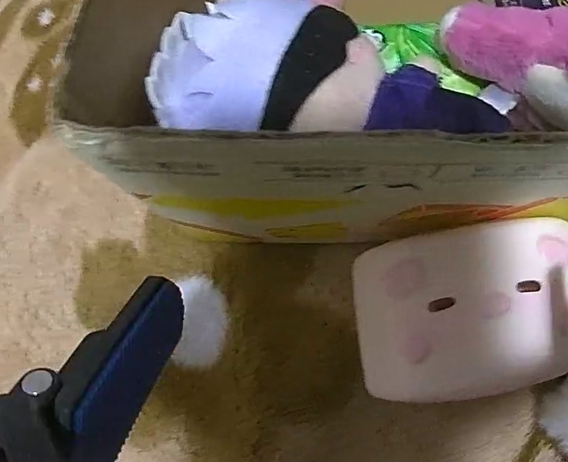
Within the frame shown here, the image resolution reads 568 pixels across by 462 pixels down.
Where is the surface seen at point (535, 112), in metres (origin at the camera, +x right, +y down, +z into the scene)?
(0.082, -0.037, 0.134)

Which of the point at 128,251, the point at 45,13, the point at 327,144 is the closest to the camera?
the point at 327,144

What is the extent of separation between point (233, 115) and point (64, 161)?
5.06 inches

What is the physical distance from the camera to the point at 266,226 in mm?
152

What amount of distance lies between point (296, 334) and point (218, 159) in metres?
0.10

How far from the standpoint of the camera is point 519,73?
131mm

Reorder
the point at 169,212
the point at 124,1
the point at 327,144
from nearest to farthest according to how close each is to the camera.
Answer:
1. the point at 327,144
2. the point at 124,1
3. the point at 169,212

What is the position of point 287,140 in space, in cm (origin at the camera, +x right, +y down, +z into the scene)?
(0.1, -1.5, 7.8)

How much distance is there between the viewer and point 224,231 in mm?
163

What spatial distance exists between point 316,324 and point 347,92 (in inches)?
3.54

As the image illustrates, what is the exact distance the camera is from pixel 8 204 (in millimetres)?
203

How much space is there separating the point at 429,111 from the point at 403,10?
105mm

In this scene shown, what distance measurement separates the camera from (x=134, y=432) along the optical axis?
0.17 m

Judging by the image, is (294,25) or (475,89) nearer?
(294,25)

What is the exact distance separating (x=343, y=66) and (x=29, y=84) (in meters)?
0.20

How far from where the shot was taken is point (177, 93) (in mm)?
123

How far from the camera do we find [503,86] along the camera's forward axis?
0.461 feet

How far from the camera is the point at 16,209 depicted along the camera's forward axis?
20.2 centimetres

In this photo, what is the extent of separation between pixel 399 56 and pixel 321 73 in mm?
56

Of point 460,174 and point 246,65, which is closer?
point 460,174

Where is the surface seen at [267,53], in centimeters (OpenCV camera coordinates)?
(-0.5, -4.7, 11.9)

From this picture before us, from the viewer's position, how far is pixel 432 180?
0.318ft

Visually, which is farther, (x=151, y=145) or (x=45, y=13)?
(x=45, y=13)
